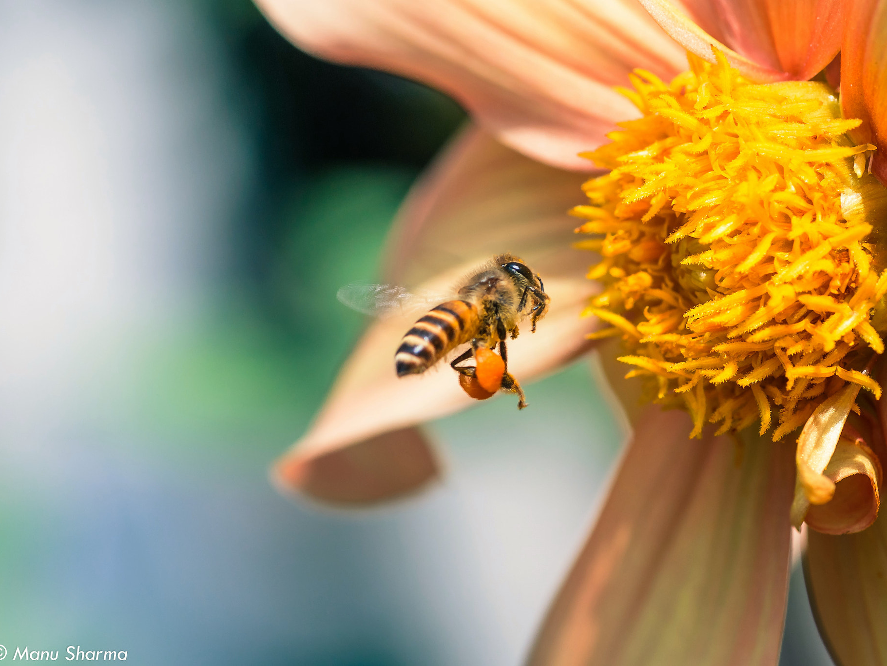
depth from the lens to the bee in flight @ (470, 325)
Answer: roughly 0.098 m
